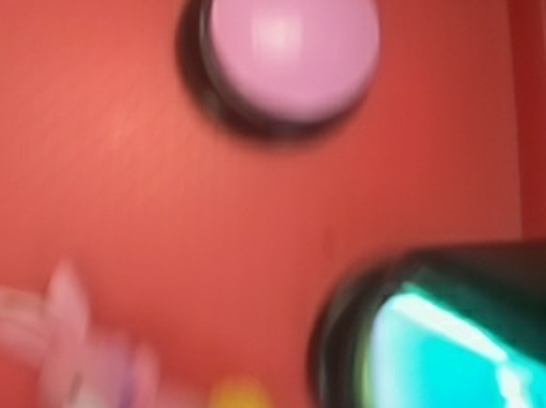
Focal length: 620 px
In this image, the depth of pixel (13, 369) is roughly 23.3 centimeters.
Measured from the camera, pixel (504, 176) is 30.2 centimeters away.
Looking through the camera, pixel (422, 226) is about 28.8 centimeters away.
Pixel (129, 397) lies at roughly 23.6 centimeters from the camera.
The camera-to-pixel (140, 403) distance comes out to 23.6 centimeters.
